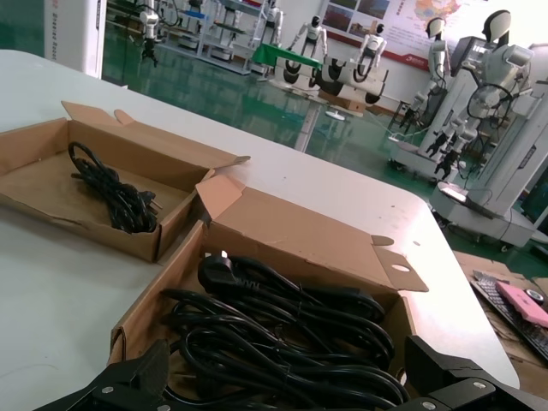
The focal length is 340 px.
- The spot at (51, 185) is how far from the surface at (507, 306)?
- 135.0 centimeters
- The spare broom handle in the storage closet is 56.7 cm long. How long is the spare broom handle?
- 56.7 cm
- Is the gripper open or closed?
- It is open
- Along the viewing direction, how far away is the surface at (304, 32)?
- 450.8 centimeters
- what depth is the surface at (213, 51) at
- 457.8 centimeters
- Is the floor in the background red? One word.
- No
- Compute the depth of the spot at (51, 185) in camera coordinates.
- 42.9 centimeters
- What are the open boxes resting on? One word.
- Table
